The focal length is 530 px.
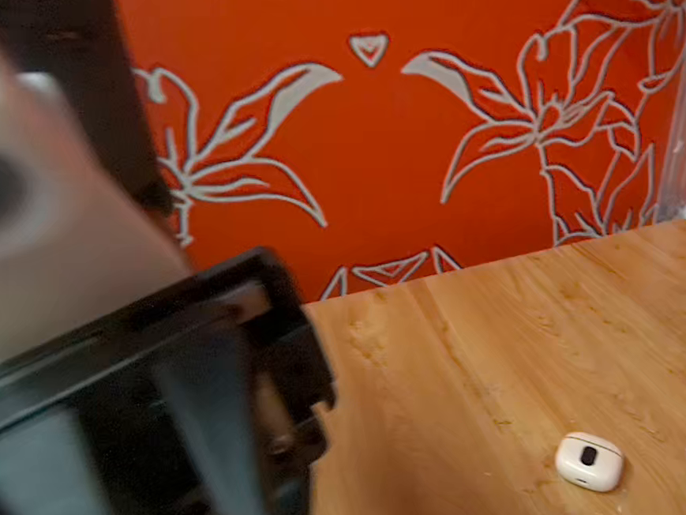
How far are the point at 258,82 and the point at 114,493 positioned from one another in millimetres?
549

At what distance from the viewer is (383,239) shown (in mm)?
739

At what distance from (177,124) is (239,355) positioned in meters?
0.535

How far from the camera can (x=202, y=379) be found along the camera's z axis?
0.140 meters

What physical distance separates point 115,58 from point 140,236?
0.280 feet

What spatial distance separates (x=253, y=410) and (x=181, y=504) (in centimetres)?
5.2

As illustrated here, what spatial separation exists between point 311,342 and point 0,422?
7.5 centimetres

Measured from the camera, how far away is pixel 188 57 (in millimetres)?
616

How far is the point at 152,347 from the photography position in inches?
5.72

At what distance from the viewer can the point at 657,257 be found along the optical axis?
0.673m

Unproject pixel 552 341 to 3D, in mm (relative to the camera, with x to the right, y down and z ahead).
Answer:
(233, 87, 554)

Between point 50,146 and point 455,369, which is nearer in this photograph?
point 50,146

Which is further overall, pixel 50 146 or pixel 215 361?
pixel 215 361

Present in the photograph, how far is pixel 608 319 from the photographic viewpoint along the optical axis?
572 millimetres

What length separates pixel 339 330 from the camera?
62.8cm

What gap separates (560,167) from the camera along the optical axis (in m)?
0.747

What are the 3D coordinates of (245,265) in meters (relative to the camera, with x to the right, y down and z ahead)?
(-0.027, 0.003, 0.170)

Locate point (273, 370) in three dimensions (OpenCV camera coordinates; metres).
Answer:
(-0.020, 0.033, 0.171)

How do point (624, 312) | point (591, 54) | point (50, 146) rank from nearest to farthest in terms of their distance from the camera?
point (50, 146) → point (624, 312) → point (591, 54)

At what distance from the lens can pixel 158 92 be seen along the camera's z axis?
62.3 cm

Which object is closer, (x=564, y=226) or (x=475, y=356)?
(x=475, y=356)

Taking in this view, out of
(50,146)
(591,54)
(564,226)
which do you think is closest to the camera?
(50,146)

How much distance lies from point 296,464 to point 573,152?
703mm
